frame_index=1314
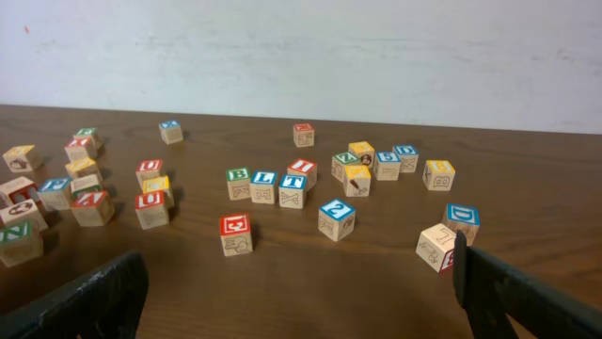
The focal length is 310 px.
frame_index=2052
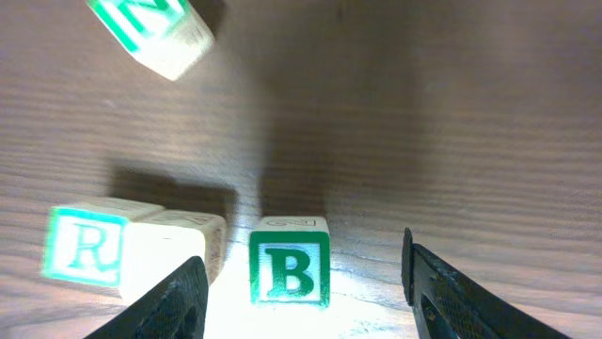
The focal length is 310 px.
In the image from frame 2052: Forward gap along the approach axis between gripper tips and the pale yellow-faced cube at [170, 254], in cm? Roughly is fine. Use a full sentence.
The fingertips would draw even with the pale yellow-faced cube at [170, 254] after a forward move of 2 cm.
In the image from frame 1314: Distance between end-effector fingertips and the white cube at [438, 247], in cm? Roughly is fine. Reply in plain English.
Distance from the fingertips to the white cube at [438, 247]: 24 cm.
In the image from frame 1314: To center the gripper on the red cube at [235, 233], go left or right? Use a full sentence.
The side of the gripper that the red cube at [235, 233] is on is the left.
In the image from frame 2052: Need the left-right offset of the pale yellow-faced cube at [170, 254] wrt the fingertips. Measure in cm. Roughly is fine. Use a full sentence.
The side offset from the fingertips to the pale yellow-faced cube at [170, 254] works out to 5 cm to the left.
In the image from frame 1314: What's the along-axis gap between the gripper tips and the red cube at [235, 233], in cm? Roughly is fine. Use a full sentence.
The approach depth from the fingertips to the red cube at [235, 233] is about 18 cm.
